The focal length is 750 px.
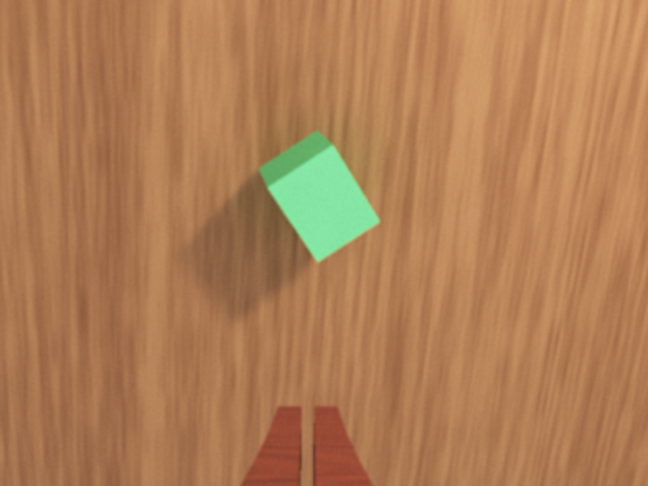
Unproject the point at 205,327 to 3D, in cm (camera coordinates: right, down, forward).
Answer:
(-6.1, 4.3, 38.9)

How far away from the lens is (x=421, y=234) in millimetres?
396

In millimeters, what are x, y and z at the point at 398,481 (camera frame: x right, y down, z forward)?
(43, 140, 444)

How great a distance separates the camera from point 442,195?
391mm

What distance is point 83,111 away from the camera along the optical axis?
343 millimetres

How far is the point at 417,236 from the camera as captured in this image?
1.298 feet

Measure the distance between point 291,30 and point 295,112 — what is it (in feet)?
0.126

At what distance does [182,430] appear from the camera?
0.405 meters

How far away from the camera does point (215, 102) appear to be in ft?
1.159

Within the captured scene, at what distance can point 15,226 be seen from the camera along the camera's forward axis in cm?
35.4

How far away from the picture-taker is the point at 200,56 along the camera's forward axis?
34.5 cm
